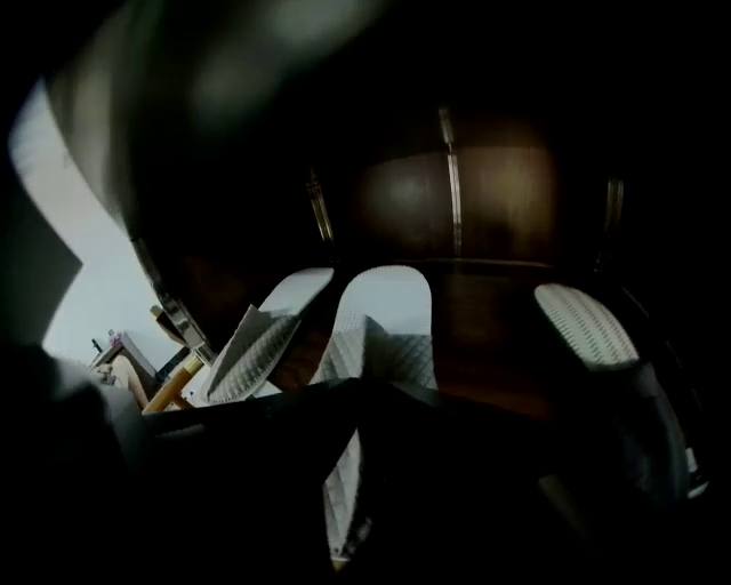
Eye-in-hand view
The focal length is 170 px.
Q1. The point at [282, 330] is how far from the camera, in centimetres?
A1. 22.7 centimetres

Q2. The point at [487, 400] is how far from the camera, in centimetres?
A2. 10.5 centimetres

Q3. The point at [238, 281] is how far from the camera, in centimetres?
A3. 32.5 centimetres

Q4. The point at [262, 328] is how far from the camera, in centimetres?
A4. 21.7 centimetres

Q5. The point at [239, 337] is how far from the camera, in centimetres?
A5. 19.3 centimetres

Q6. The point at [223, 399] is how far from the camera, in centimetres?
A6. 14.8 centimetres

